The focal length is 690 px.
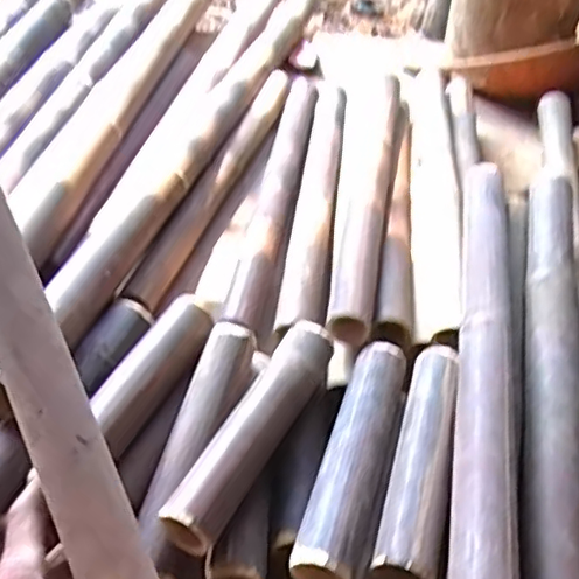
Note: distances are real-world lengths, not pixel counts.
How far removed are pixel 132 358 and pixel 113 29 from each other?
902 mm

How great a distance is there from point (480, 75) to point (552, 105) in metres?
0.158

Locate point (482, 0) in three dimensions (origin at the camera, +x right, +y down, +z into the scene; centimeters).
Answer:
(37.9, -56.6, 135.3)

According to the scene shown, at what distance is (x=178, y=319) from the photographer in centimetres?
78.5

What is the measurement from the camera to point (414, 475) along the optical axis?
0.649m

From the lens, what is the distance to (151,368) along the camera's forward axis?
737mm

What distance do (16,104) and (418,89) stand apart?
70.6 cm

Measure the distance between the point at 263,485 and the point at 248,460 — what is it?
49mm

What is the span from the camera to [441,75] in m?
1.275

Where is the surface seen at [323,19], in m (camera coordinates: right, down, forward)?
(0.107, -0.832, 2.140)

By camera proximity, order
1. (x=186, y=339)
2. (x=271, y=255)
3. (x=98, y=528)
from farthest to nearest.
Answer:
(x=271, y=255) > (x=186, y=339) > (x=98, y=528)

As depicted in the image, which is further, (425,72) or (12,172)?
(425,72)

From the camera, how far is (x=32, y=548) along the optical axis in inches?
17.19

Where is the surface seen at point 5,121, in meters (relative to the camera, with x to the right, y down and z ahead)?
(-0.461, -0.271, 1.139)

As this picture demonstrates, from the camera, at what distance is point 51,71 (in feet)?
4.104

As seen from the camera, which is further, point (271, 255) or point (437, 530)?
point (271, 255)

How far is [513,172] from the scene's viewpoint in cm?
119.6

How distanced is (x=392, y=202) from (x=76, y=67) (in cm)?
66.1

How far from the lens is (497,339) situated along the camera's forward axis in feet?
2.348

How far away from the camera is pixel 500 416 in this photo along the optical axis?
0.644 meters

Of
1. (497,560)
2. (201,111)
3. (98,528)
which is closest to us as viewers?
(98,528)

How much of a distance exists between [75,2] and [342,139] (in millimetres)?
819
